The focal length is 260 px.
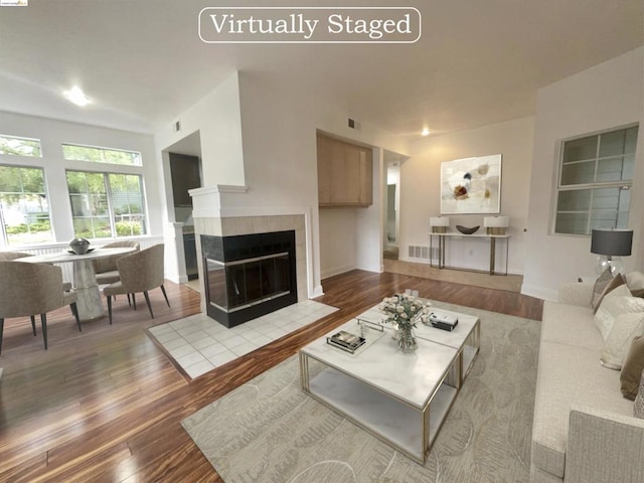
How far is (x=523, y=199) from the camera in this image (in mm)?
4703

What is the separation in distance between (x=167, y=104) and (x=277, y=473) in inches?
171

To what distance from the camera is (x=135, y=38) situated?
2283mm

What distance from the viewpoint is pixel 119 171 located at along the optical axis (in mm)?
4805

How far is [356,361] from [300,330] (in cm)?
132

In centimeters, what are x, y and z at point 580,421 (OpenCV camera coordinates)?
(95, 66, 94)

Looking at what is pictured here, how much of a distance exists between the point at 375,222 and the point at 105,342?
14.7 feet

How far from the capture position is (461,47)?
2.53 metres

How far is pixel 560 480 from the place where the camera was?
1.01 meters

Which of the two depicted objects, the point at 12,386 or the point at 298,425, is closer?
the point at 298,425

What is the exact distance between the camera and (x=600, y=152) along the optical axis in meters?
3.13

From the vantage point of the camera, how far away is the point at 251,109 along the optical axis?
2.97 m

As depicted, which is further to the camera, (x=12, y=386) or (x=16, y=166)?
(x=16, y=166)

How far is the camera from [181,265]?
4887 millimetres

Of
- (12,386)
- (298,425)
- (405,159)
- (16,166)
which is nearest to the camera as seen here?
(298,425)

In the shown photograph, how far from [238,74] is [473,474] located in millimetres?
3793

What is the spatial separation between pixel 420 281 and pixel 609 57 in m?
3.55

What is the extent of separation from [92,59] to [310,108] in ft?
7.88

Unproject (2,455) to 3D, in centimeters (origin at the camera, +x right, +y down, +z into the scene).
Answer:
(-181, 121, 144)

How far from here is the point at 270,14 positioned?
2.10 m

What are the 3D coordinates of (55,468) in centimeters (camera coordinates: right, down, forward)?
(-142, 121, 136)

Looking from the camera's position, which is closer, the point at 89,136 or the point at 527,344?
the point at 527,344

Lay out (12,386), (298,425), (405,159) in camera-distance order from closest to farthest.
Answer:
(298,425)
(12,386)
(405,159)
